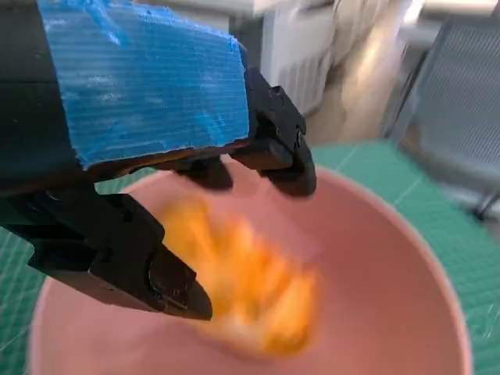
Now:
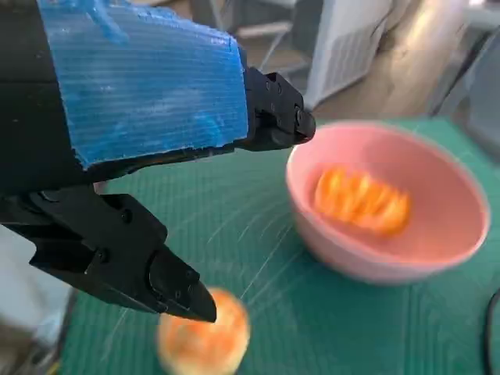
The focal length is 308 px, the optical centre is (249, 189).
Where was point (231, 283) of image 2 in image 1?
out of view
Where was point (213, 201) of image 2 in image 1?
[18, 293]
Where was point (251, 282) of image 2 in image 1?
out of view
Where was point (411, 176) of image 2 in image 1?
[328, 227]
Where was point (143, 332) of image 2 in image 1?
out of view
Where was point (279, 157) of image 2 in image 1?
hidden
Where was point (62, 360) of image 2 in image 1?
out of view
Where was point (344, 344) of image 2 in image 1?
out of view
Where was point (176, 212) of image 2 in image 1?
out of view
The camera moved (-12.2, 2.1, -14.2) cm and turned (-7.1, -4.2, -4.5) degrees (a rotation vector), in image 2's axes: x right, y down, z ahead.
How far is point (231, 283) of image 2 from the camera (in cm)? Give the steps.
Same point in image 1: out of view, so can't triangulate
Depth ≈ 32.5 cm
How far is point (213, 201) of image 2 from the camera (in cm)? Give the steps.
Same point in image 1: (18, 293)
Lens distortion: small
Corrected for the turn = (18, 293) rotated by (7.1, 4.2, 4.5) degrees = (52, 232)
Disparity in x = 52 - 213 = -161 px
Pixels from centre = 52 - 249 = -197 px
Depth = (focal length · move right - pixels from centre · move ahead) / disparity = (308 · (-12.2) - (-197) · (-14.2)) / (-161) = (-3757.6 - 2797.4) / (-161) = -6555 / (-161) = 40.7 cm
